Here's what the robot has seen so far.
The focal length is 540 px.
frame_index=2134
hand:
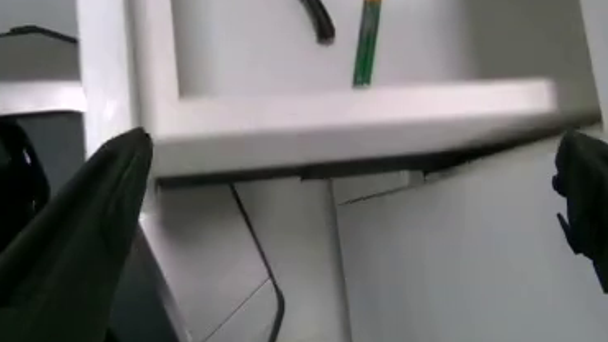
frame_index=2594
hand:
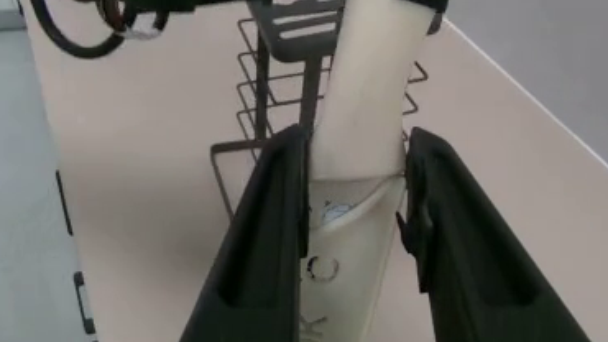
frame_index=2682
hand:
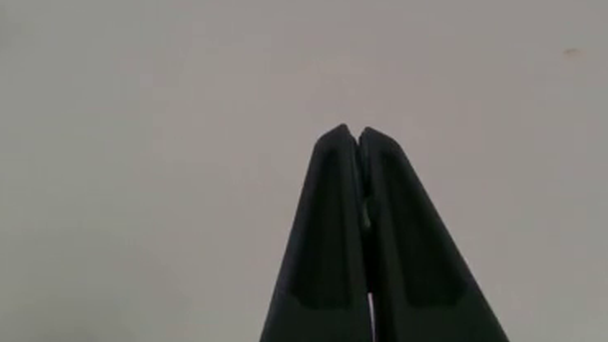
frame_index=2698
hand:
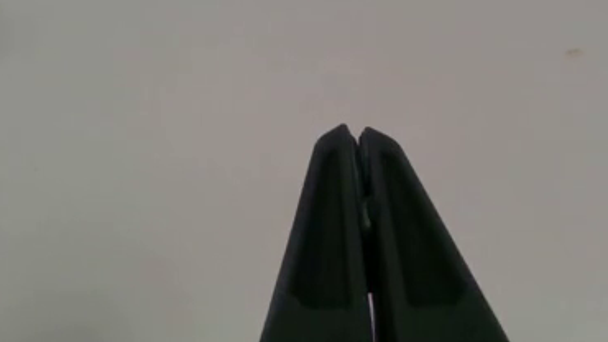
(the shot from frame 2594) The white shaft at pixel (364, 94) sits 109 mm from the camera.
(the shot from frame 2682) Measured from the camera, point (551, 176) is 385 mm away.
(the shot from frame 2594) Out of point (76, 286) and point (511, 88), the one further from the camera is point (76, 286).
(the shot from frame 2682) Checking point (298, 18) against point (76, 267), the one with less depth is point (76, 267).
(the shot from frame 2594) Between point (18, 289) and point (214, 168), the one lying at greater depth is point (18, 289).
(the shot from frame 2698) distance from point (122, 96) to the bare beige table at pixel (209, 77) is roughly 70 mm
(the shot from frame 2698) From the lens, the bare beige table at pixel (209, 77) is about 449 mm away.
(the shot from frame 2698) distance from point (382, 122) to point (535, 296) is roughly 169 mm
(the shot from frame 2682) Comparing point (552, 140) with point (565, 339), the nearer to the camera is point (565, 339).
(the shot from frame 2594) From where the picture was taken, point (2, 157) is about 1482 mm away.
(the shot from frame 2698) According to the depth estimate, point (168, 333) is 306 mm from the camera.
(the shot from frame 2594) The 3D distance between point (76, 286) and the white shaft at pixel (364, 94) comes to 1270 mm.
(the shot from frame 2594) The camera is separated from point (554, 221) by 524 mm.
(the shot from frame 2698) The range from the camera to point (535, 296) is 321 mm.
